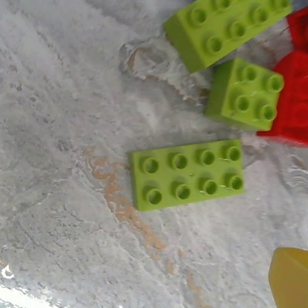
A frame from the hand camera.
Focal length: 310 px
sideways offset the flat green brick near (188, 174) vs gripper
Reply in plain English.
=> Approximately 32 mm to the right.
How far away along the pointing direction is the flat green brick near (188, 174) from the gripper fingertips? Reply in plain English.
=> Roughly 77 mm ahead of the tips.
